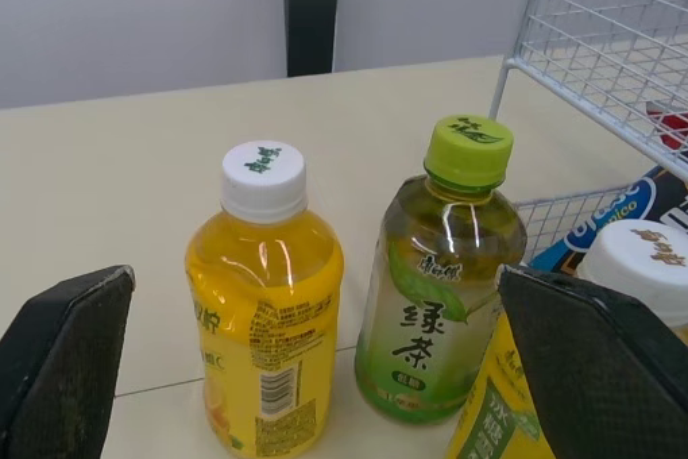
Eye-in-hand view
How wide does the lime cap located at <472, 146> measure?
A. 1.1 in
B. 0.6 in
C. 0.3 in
A

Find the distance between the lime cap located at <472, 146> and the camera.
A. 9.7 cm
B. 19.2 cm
B

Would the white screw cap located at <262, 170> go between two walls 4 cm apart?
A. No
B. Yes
B

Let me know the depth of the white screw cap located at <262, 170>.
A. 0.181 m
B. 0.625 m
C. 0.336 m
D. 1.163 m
A

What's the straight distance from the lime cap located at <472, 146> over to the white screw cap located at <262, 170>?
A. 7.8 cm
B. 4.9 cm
A

